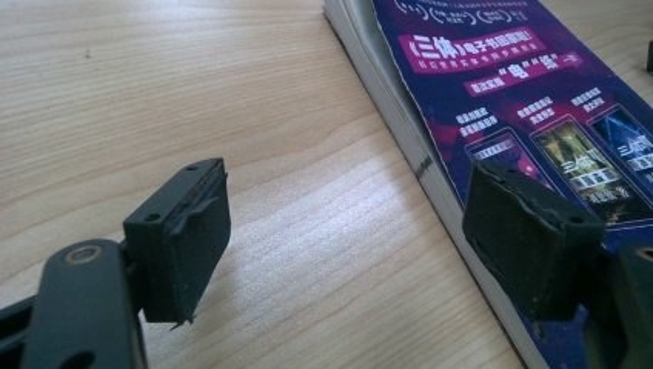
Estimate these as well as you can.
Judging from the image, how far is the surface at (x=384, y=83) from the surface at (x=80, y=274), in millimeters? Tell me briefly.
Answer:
The straight-line distance between the surface at (x=384, y=83) and the surface at (x=80, y=274) is 142 millimeters.
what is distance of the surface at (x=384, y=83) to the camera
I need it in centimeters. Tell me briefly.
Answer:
The range from the camera to the surface at (x=384, y=83) is 16 centimeters.
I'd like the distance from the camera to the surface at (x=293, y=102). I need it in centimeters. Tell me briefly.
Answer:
The estimated depth of the surface at (x=293, y=102) from the camera is 17 centimeters.
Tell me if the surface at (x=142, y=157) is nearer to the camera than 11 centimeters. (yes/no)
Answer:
no
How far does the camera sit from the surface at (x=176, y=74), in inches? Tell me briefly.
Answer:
Seen from the camera, the surface at (x=176, y=74) lies at a depth of 6 inches.
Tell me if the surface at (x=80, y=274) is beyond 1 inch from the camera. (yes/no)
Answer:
yes
